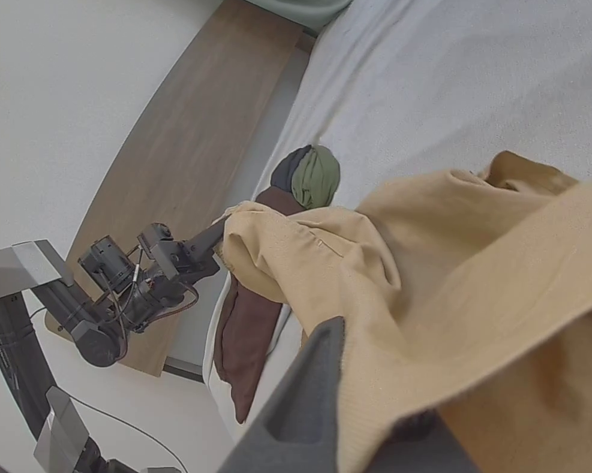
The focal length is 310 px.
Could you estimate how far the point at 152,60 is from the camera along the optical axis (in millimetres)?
1057

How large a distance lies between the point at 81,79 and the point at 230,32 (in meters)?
0.63

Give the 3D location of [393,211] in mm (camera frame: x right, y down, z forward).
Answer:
(72, -17, 224)

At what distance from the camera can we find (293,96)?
1.22m

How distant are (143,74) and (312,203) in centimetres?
96.9

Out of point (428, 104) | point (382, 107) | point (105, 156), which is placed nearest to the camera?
point (428, 104)

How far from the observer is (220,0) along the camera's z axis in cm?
116.5

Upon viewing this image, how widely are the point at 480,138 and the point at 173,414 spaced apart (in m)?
1.07

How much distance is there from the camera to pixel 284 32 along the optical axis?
1.21m

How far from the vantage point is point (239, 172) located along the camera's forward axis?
1.11 m

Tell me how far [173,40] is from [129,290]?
3.715 ft

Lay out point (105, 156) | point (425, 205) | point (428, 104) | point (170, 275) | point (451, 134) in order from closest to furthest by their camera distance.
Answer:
point (425, 205)
point (451, 134)
point (428, 104)
point (170, 275)
point (105, 156)

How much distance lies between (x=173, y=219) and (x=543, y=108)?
101.5cm

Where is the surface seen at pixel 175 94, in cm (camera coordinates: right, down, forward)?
(-46.2, -49.8, 104.2)

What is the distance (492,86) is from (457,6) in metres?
0.20

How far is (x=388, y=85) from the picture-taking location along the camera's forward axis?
0.43 m

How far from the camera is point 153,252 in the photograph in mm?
394

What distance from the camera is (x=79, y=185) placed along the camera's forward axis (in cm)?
93.4

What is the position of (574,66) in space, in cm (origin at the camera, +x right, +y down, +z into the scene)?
(20.7, -11.6, 14.9)

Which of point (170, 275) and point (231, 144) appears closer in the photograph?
point (170, 275)

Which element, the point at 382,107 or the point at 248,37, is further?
the point at 248,37

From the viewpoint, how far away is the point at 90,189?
37.25 inches

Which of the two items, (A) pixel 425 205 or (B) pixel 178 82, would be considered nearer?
(A) pixel 425 205
